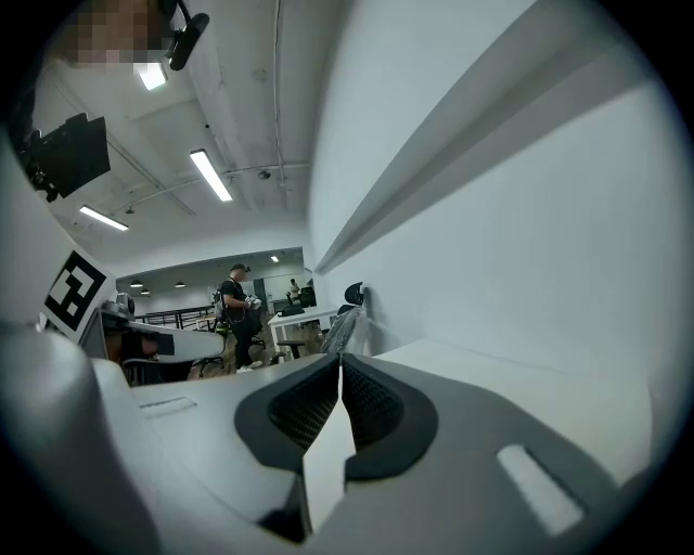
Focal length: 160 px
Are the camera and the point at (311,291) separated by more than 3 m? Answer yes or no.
yes
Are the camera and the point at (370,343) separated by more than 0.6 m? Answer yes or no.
yes
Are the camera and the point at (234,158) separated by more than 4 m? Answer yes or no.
no
